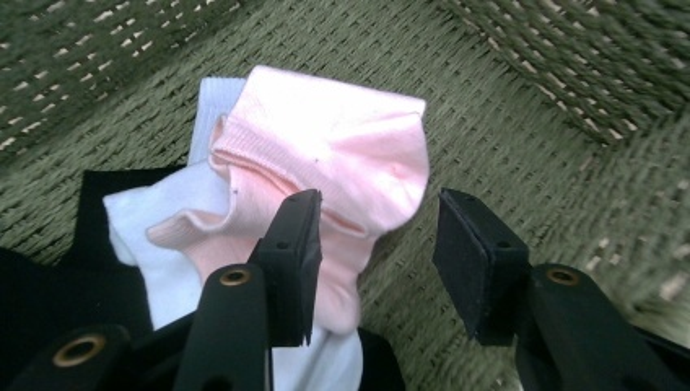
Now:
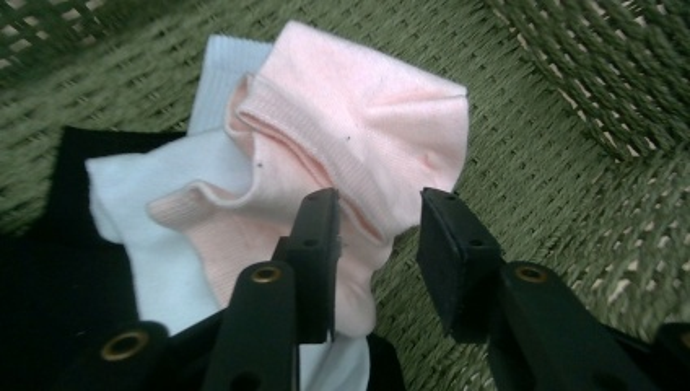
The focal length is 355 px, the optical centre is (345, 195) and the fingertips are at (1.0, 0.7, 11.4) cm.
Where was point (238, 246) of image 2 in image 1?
[230, 260]
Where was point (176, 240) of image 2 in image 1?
[179, 258]
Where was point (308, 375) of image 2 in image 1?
[299, 373]
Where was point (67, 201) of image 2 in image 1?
[91, 233]
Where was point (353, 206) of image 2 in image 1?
[329, 213]
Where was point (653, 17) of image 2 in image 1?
[604, 7]
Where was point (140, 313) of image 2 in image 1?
[154, 324]
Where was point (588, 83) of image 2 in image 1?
[560, 75]
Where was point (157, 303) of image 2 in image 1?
[167, 314]
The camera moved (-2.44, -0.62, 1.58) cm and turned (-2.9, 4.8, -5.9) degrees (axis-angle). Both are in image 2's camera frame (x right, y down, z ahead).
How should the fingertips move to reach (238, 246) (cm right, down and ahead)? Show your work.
Match in image 1: (230, 260)
Lens distortion: small
With the camera's turn undone = (230, 260) rotated by (2.9, -4.8, 5.9) degrees = (192, 229)
Parallax in x = 192 - 238 = -46 px
Pixels from centre = 192 - 345 = -153 px
Depth = (focal length * move right - pixels from centre * move ahead) / parallax = (355 * (-2.44) - (-153) * 1.58) / (-46) = (-866.2 - (-241.74)) / (-46) = -624.46 / (-46) = 13.6 cm
Right of the camera = (x - centre x) * depth / focal length = (238 - 345) * 13.6 / 355 = -4.1 cm
Down from the camera = (y - centre y) * depth / focal length = (246 - 195) * 13.6 / 355 = 2.0 cm
Offset = (right, down, depth) - fingertips = (-4.1, 2.0, 13.6) - (1.0, 0.7, 11.4) = (-5.1, 1.3, 2.2) cm
Would the fingertips close on that exact spot? no
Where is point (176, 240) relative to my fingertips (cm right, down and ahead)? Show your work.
Match in image 1: (179, 258)
Lens distortion: small
With the camera's turn undone = (179, 258) rotated by (2.9, -4.8, 5.9) degrees = (137, 222)
Parallax in x = 137 - 176 = -39 px
Pixels from centre = 137 - 345 = -208 px
Depth = (focal length * move right - pixels from centre * move ahead) / parallax = (355 * (-2.44) - (-208) * 1.58) / (-39) = (-866.2 - (-328.64)) / (-39) = -537.56 / (-39) = 13.8 cm
Right of the camera = (x - centre x) * depth / focal length = (176 - 345) * 13.8 / 355 = -6.6 cm
Down from the camera = (y - centre y) * depth / focal length = (240 - 195) * 13.8 / 355 = 1.7 cm
Offset = (right, down, depth) - fingertips = (-6.6, 1.7, 13.8) - (1.0, 0.7, 11.4) = (-7.6, 1.0, 2.4) cm
Would the fingertips close on that exact spot? no
